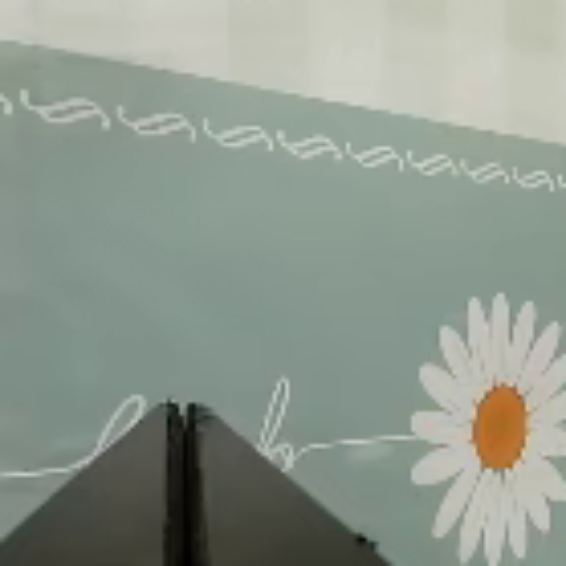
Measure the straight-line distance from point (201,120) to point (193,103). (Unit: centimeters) 0.6cm
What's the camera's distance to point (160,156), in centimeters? 32.9cm
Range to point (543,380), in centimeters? 47.1cm
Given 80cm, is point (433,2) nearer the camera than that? yes
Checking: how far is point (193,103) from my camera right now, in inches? 13.3in
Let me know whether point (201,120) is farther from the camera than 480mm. no
